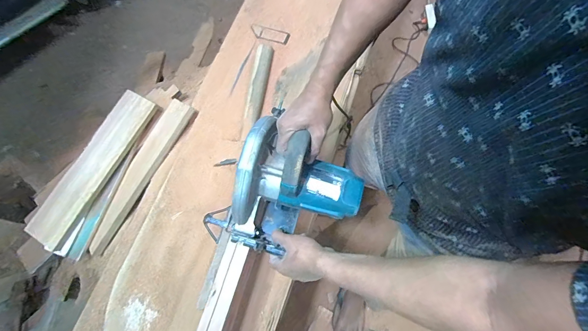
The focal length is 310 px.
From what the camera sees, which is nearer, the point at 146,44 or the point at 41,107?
the point at 41,107

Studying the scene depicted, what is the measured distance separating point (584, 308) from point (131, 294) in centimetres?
75.6

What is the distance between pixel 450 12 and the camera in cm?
25.9

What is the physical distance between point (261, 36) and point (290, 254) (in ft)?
2.123

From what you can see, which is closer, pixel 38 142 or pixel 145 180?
pixel 145 180

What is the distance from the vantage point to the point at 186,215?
0.735m

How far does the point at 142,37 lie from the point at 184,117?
145.7 centimetres

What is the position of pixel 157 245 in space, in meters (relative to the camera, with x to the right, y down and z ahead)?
(-0.314, 0.186, 0.708)

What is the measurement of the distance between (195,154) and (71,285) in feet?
1.972

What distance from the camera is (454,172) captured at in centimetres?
32.8

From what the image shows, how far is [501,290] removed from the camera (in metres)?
0.292

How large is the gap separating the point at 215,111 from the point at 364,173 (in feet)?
1.384

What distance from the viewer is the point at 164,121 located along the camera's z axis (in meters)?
0.858

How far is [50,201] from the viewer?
31.44 inches

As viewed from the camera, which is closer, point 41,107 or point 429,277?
point 429,277

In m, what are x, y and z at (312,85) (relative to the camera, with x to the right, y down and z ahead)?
(0.030, -0.128, 0.490)

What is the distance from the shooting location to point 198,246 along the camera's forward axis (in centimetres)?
70.2

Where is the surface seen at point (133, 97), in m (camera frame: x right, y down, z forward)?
(-0.449, -0.189, 0.859)

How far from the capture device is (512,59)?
8.34 inches

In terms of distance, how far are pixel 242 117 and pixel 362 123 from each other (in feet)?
1.002

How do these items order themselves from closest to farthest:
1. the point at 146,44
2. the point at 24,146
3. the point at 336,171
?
the point at 336,171 → the point at 24,146 → the point at 146,44

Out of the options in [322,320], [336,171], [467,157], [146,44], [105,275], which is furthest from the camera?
[146,44]

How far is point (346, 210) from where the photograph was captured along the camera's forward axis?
0.541 metres
